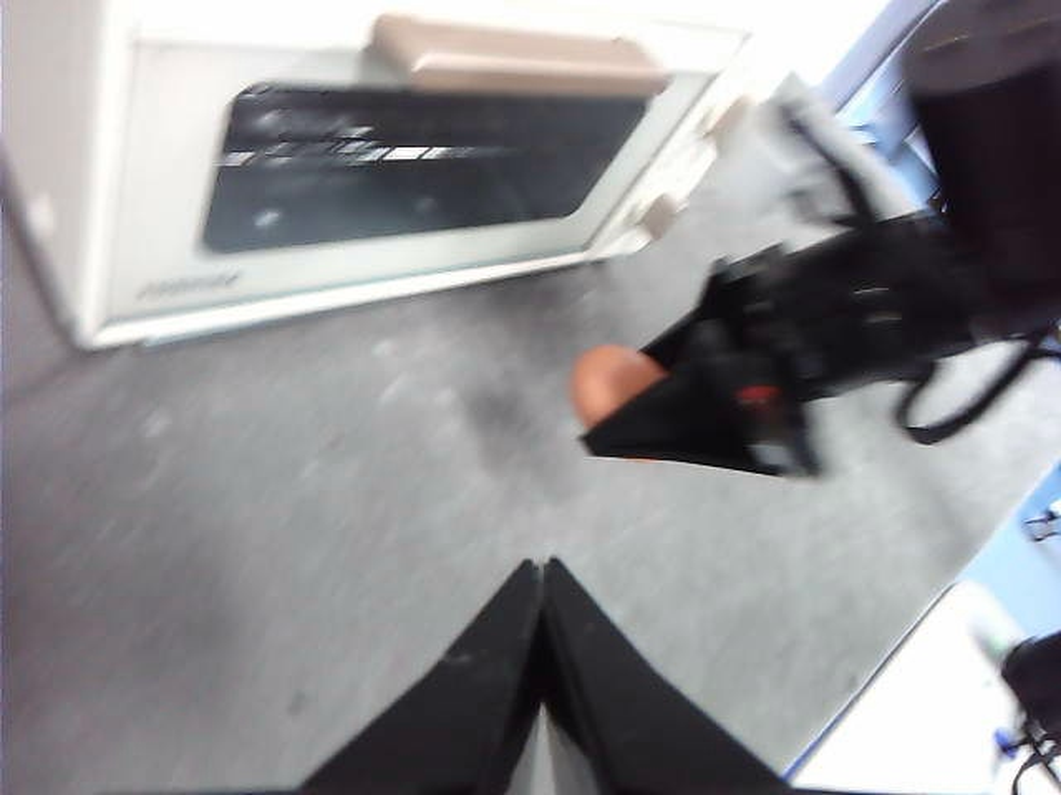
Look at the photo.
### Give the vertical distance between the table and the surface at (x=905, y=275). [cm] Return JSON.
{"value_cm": 21.3}

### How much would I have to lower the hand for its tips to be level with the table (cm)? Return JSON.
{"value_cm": 22.1}

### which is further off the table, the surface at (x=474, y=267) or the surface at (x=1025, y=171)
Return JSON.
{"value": "surface at (x=1025, y=171)"}

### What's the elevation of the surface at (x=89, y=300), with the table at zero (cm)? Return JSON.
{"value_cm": 5.7}

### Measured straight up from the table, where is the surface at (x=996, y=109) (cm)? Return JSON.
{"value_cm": 27.3}

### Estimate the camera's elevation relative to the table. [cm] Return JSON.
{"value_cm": 32.3}

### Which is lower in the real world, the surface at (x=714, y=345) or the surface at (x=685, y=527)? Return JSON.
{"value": "surface at (x=685, y=527)"}

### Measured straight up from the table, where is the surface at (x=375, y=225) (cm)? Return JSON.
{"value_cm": 8.3}

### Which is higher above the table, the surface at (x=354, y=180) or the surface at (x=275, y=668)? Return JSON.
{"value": "surface at (x=354, y=180)"}

